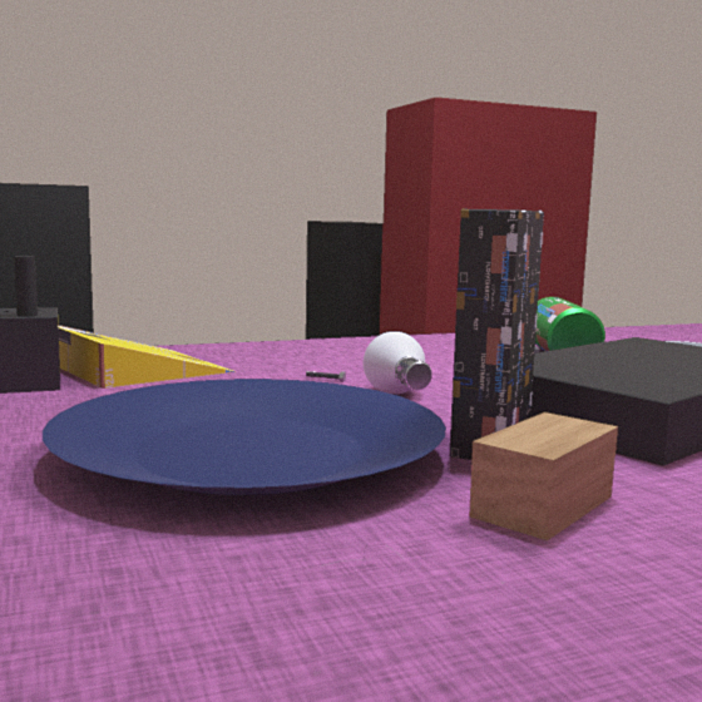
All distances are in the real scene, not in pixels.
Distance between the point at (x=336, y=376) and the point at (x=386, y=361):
94mm
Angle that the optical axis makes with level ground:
10 deg
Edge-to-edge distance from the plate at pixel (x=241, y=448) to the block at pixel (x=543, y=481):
38mm
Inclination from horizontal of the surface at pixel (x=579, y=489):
90 deg
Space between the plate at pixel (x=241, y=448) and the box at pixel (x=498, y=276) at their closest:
5mm
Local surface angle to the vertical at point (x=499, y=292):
0 deg
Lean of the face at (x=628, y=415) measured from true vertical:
0 deg
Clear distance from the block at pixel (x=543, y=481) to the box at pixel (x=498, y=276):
31mm
